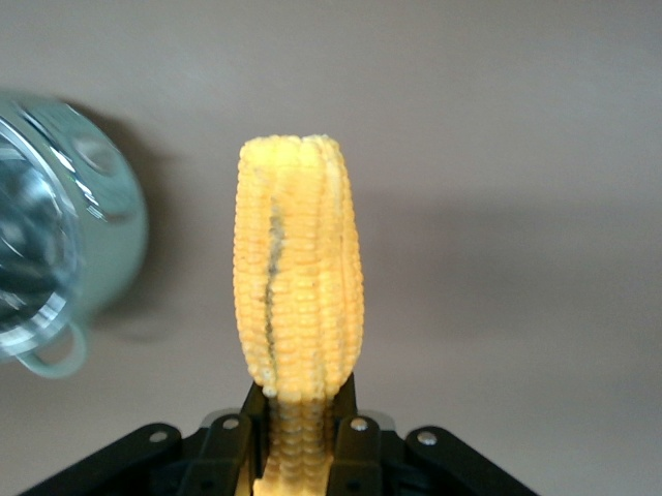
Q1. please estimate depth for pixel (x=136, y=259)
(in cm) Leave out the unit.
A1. 40.5

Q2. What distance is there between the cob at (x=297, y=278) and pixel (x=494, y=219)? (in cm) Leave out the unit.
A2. 38.3

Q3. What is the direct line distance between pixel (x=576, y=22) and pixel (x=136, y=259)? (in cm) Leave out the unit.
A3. 50.9

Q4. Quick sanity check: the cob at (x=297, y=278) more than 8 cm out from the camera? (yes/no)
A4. yes

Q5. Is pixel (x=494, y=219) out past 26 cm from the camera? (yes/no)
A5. yes

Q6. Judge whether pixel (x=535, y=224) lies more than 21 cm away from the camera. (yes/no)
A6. yes

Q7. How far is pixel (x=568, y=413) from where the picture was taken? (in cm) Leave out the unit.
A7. 52.1

